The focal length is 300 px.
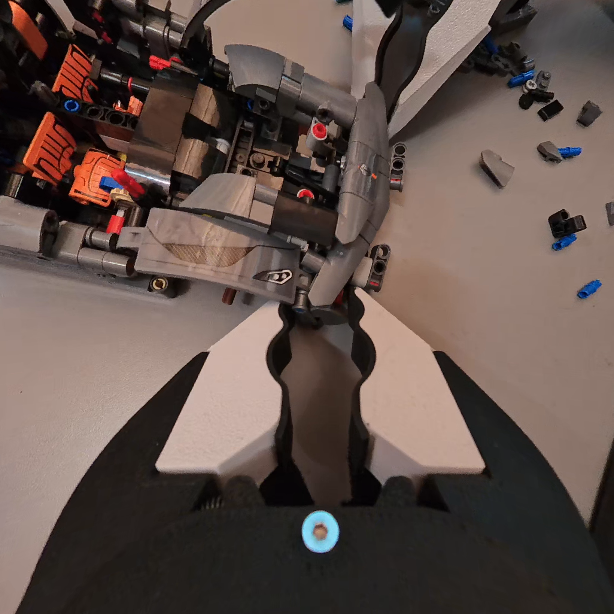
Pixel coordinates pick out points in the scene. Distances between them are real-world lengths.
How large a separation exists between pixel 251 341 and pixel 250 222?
0.042 m

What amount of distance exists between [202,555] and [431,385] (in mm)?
62

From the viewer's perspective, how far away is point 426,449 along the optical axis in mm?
63

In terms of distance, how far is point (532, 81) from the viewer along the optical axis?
0.645 feet

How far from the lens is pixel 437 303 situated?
161mm

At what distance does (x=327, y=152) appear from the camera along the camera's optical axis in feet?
0.449

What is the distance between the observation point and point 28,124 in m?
0.125

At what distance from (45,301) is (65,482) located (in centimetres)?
7.9

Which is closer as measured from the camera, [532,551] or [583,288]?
[532,551]

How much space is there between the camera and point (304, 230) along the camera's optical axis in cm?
11.3

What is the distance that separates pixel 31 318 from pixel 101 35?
0.403 ft

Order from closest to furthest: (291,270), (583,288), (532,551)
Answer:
(532,551) < (291,270) < (583,288)

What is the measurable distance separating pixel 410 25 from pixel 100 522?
28.7 centimetres

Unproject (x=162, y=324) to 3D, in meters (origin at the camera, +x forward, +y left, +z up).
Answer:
(0.147, 0.068, -0.009)

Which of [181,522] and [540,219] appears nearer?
[181,522]

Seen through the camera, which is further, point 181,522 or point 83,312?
point 83,312

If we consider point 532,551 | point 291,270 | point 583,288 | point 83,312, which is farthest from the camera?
point 583,288

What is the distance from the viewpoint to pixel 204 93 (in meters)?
0.125

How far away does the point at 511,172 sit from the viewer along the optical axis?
0.176m

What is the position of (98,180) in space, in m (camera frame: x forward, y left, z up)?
(0.131, 0.084, 0.051)

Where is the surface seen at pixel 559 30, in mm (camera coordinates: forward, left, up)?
(215, -180, 195)

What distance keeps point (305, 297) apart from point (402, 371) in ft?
0.168

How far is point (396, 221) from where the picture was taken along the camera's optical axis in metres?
0.170
